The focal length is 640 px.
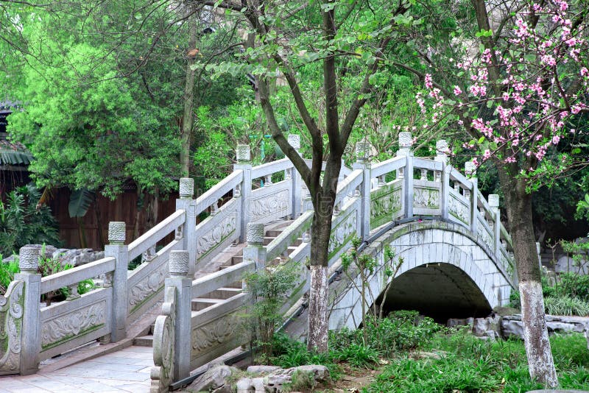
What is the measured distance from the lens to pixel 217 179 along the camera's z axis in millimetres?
19109

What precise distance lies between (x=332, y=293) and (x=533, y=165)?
4002 mm

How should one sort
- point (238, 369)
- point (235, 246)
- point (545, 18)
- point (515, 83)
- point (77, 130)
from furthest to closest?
point (77, 130)
point (235, 246)
point (545, 18)
point (238, 369)
point (515, 83)

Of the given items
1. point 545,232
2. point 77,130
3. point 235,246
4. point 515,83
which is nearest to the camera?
point 515,83

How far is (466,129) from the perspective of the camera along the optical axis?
7.16 m

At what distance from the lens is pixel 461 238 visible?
14453 millimetres

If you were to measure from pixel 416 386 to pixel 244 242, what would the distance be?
5436 mm

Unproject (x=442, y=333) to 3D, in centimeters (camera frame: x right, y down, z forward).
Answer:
(270, 249, 1166)

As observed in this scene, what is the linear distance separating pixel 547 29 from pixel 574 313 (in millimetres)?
10570

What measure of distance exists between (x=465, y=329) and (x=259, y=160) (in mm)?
7035

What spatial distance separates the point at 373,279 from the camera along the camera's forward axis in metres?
11.0

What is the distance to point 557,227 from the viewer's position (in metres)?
26.7

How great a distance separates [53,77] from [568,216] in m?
20.0

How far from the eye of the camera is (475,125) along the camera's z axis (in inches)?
228

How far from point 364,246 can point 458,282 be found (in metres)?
5.84

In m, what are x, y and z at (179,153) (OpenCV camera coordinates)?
(-3.36, -1.26, 18.66)

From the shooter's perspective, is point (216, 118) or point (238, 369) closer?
point (238, 369)

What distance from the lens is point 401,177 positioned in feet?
41.2

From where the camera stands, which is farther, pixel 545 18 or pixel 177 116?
pixel 177 116

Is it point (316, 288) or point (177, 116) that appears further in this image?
point (177, 116)

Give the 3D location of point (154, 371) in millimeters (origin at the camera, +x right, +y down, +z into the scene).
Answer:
(-1432, 1795, 6570)

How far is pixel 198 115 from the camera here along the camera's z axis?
59.2 ft

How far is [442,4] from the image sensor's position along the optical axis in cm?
1037
